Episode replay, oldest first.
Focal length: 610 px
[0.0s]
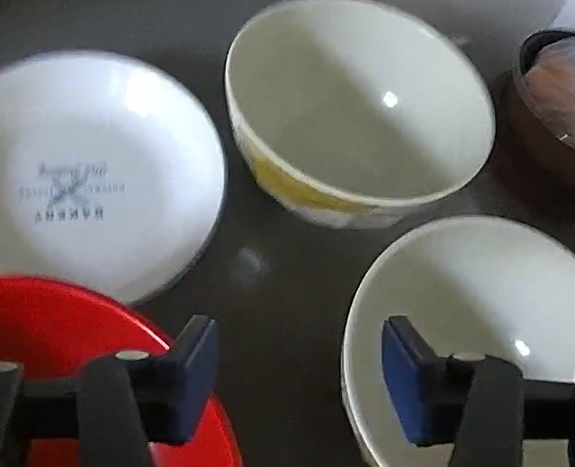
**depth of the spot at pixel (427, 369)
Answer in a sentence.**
The spot at pixel (427, 369) sits 4.2 inches from the camera.

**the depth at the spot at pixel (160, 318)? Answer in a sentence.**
The distance between the lens and the spot at pixel (160, 318) is 12.2 inches.

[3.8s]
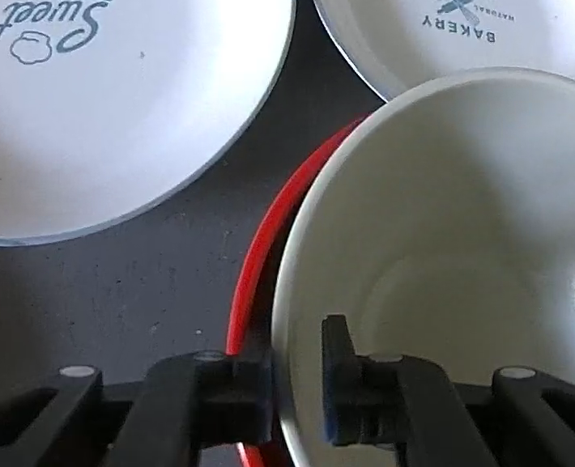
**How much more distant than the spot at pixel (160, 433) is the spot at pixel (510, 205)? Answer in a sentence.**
Subtracting the depth of the spot at pixel (160, 433) from that of the spot at pixel (510, 205) gives 4.4 inches.

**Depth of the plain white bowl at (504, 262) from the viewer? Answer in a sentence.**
The plain white bowl at (504, 262) sits 8.0 inches from the camera.

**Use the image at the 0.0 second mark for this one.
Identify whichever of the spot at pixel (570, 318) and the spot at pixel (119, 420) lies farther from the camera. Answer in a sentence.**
Ranking the spot at pixel (570, 318) and the spot at pixel (119, 420) by depth, the farther comes out as the spot at pixel (570, 318).

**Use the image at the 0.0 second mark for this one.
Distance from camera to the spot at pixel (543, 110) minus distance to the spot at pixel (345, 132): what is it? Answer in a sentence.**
The distance from the camera to the spot at pixel (543, 110) exceeds that to the spot at pixel (345, 132) by 10.0 inches.

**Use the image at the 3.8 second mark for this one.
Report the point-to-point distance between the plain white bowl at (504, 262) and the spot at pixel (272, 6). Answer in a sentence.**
Between the plain white bowl at (504, 262) and the spot at pixel (272, 6), the distance is 5.1 inches.

